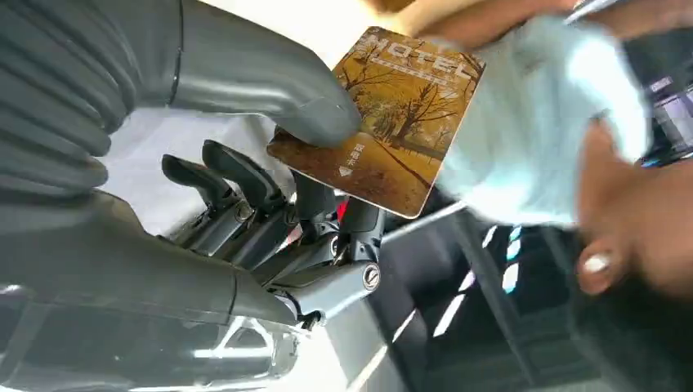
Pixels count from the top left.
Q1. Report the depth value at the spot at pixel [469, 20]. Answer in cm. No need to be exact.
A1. 54 cm

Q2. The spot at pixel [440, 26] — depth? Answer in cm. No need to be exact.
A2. 56 cm

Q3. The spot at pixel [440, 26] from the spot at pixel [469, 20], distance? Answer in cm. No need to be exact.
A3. 4 cm

